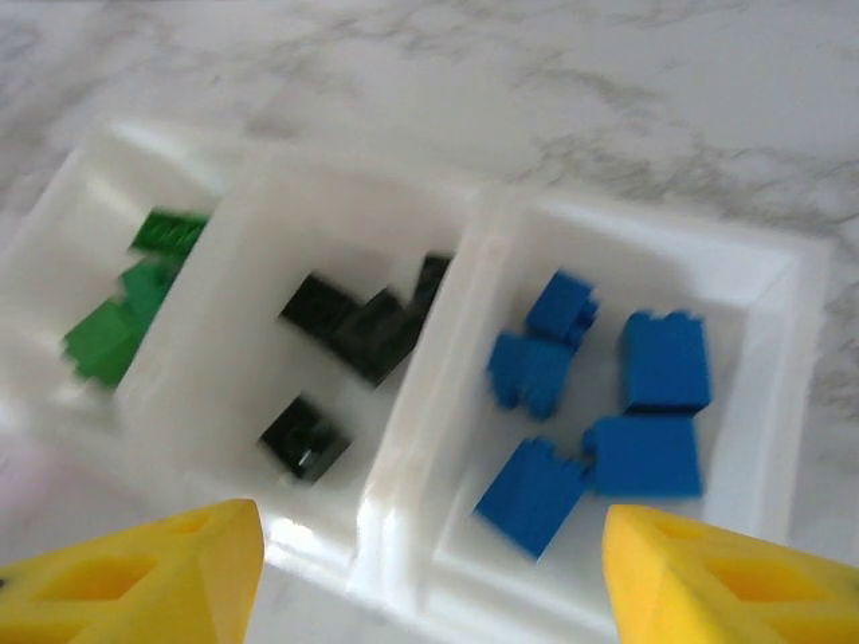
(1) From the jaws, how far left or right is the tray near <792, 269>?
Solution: 129 mm to the right
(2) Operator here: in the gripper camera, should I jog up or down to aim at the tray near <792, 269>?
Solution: up
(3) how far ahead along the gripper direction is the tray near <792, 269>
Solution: 112 mm
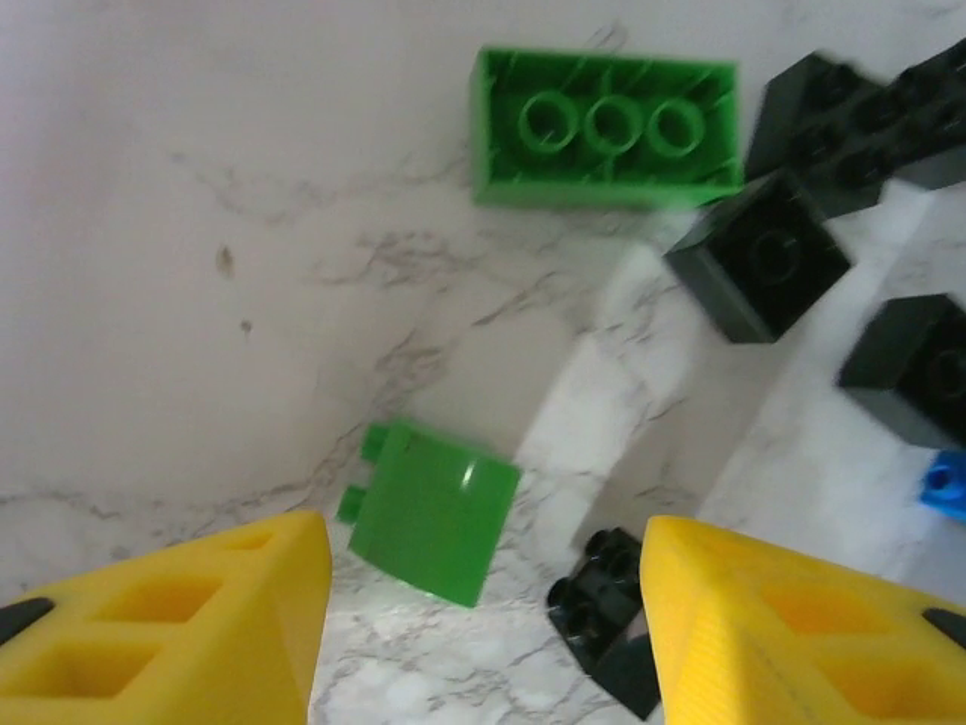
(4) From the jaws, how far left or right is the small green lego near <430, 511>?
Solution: 12 mm to the left
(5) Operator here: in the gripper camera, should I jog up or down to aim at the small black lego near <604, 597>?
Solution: down
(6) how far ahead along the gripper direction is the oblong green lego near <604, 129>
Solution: 85 mm
